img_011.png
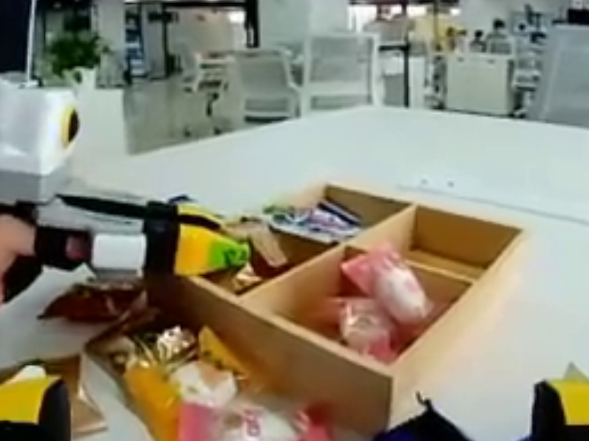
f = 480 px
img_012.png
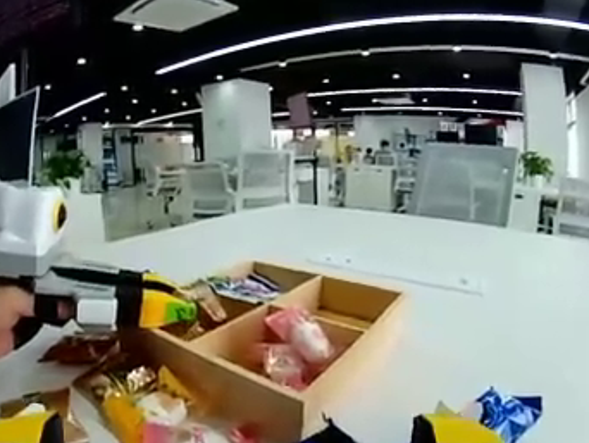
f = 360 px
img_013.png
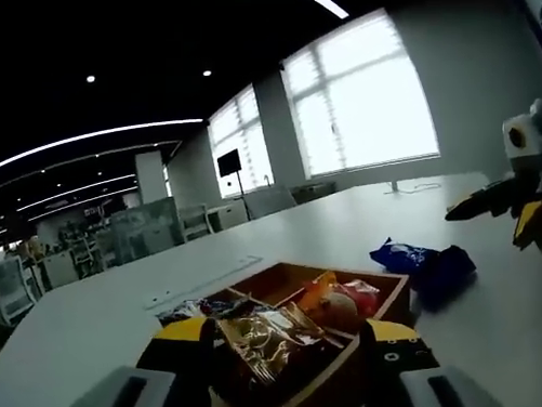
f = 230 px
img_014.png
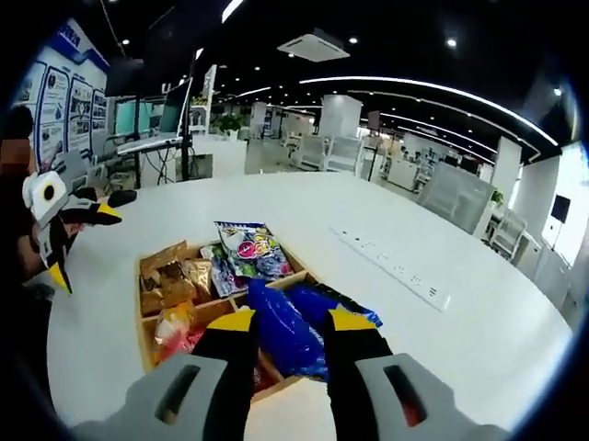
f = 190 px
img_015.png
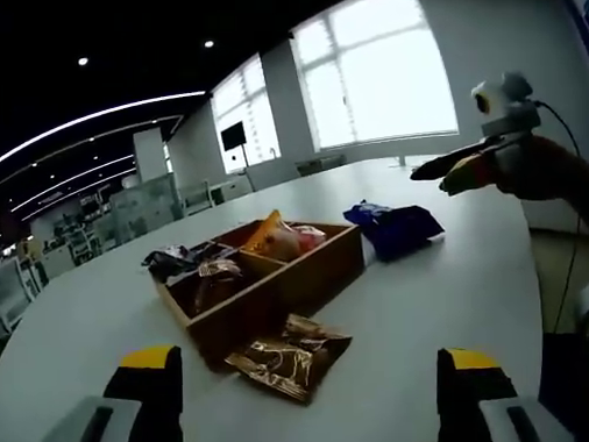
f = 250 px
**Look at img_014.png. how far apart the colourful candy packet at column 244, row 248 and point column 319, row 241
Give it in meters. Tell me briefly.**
approx 0.19 m

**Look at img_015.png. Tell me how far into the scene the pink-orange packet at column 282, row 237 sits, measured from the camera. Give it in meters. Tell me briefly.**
Somewhere near 0.24 m.

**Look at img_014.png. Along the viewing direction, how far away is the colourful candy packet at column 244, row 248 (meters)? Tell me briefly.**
Depth: 0.22 m.

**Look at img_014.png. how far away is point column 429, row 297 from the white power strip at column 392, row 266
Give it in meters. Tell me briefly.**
Best guess: 0.10 m.

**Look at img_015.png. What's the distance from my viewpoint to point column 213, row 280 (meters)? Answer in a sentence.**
It's 0.20 m away.

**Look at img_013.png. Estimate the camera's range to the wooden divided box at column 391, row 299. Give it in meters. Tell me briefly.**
0.17 m, roughly.

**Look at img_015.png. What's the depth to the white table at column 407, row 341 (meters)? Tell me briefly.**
Estimated at 0.15 m.

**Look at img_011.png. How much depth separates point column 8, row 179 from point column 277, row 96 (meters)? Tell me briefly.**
Around 3.08 m deeper.

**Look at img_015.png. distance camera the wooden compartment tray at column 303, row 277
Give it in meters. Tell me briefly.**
Approximately 0.22 m.

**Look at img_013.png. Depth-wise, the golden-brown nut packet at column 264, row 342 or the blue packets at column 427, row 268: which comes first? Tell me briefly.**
The golden-brown nut packet, by the look of it.

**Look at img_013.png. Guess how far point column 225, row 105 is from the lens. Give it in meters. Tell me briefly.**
3.98 m.

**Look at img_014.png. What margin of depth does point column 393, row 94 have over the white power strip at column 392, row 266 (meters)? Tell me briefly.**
3.24 m farther.

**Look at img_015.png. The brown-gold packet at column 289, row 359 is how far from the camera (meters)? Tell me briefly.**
Roughly 0.14 m.

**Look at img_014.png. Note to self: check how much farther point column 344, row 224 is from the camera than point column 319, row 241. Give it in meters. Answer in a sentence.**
It's 0.08 m farther away.

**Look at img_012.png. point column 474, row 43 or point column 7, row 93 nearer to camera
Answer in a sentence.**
It looks like point column 7, row 93 is nearer.

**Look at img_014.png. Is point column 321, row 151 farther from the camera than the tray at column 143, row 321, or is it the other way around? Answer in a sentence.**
Point column 321, row 151 is the farther one.

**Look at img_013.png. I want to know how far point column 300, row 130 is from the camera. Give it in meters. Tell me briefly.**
Maybe 2.95 m.

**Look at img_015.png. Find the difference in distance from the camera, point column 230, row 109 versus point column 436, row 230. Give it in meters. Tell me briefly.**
Close to 3.66 m.

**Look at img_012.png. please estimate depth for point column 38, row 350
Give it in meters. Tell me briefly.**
0.29 m, roughly.

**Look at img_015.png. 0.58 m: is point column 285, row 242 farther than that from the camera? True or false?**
false

